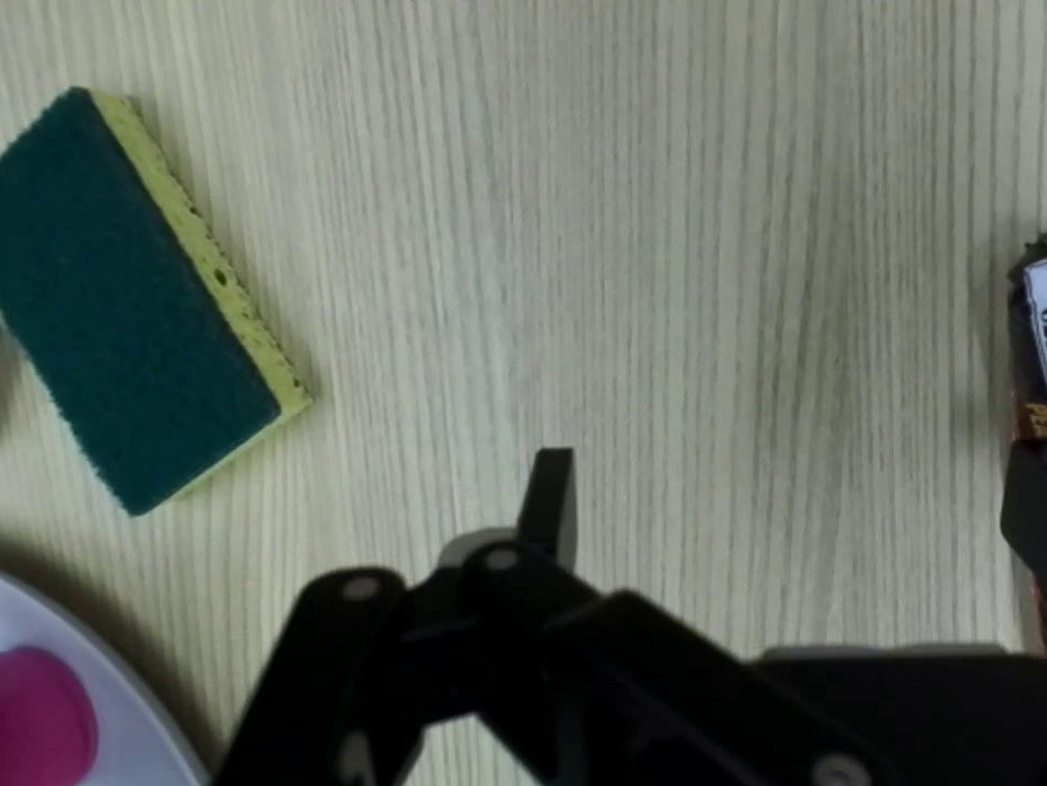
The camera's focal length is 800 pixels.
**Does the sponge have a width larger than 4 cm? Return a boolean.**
true

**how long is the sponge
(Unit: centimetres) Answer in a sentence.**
I make the sponge about 11.3 cm.

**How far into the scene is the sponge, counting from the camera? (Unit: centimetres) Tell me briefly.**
23.2 cm or so.

